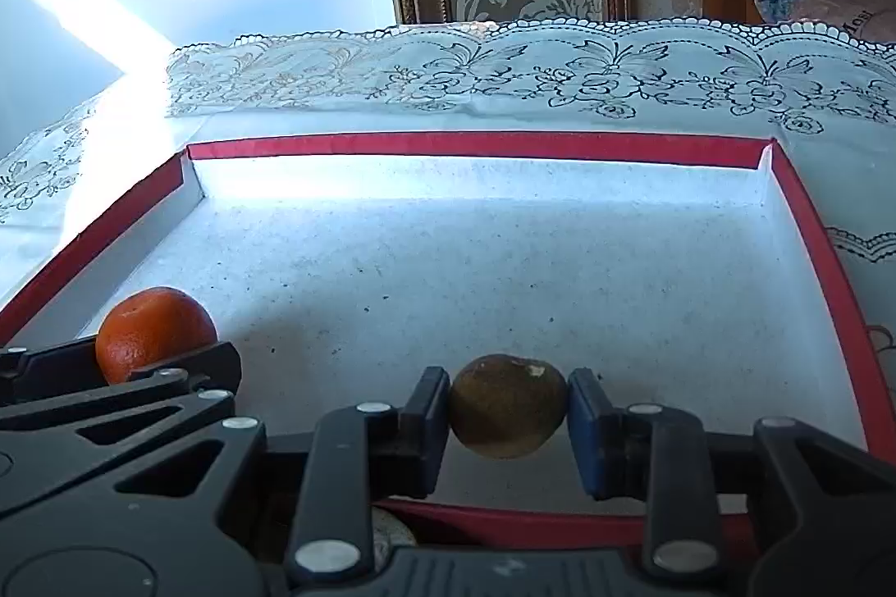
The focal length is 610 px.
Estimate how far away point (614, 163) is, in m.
0.279
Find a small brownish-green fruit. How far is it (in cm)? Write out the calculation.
Pixel: (507, 405)
Endpoints: (508, 355), (508, 458)
Apparent span = 458 - 355 = 103 px
Actual span ~ 2.3 cm
Distance from the camera = focal length * actual span / apparent span = 610 * 2.3 / 103 = 13.6 cm
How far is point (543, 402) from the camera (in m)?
0.127
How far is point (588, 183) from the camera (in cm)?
28.5
